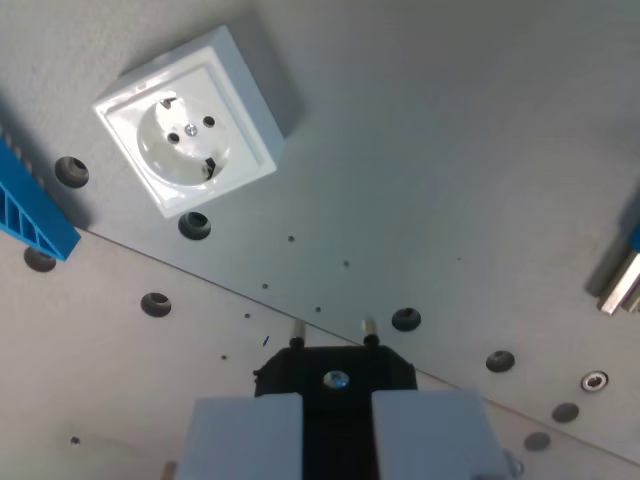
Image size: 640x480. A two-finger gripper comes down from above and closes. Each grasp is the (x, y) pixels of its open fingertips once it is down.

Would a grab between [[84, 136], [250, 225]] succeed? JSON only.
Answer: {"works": false, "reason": "slips"}

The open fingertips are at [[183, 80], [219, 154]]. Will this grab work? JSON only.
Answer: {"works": false, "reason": "too_narrow"}

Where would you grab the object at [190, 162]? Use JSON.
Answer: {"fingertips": [[154, 29], [242, 196]]}

